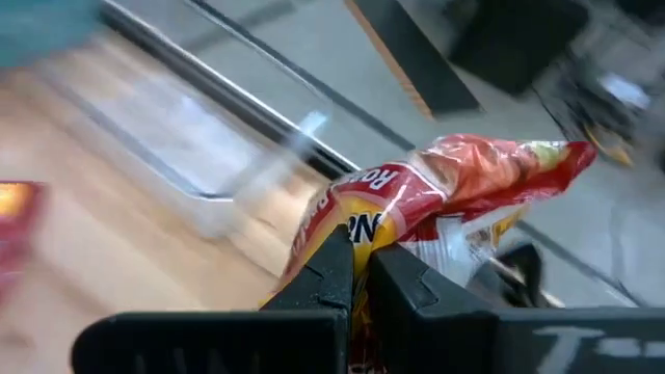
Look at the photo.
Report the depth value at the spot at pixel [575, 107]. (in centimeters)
~243.3 cm.

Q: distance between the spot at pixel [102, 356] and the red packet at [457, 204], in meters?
~0.100 m.

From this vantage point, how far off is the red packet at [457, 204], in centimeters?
~11.0 cm.

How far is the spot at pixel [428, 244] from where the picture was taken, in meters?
~0.106 m.

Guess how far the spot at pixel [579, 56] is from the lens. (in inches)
~103.6 in.

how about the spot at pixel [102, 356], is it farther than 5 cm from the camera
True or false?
False.

